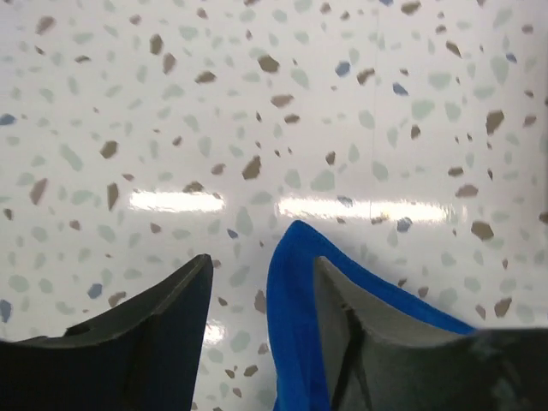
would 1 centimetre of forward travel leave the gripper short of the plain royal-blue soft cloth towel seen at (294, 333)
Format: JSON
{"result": true}
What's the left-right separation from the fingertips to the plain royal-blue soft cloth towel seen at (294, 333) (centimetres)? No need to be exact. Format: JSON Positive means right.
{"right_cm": 2}
